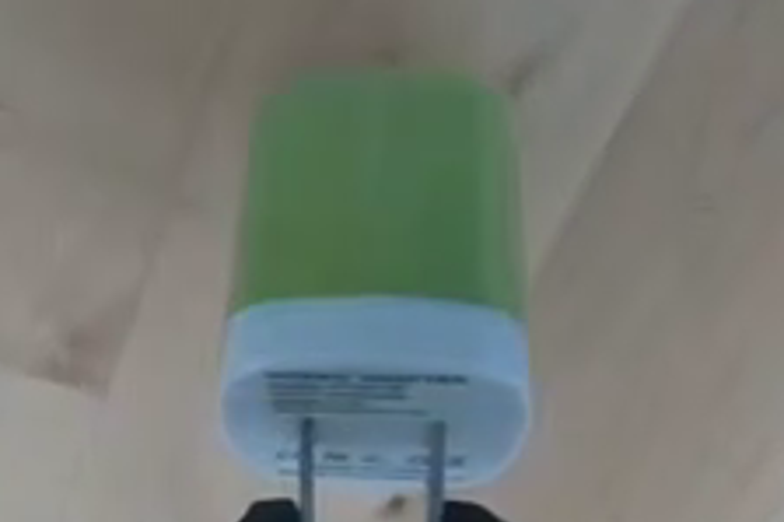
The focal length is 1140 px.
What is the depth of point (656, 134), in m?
0.13
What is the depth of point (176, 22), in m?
0.12
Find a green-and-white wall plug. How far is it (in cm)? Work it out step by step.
Pixel: (386, 268)
Opposite edges: (230, 317), (526, 343)
Size in pixels = √((526 - 230)² + (343 - 317)²) = 297 px
True size ≈ 2.7 cm
Depth = focal length × true size / size in pixels = 1140 × 2.7 / 297 = 10.4 cm
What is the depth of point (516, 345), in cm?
10.2
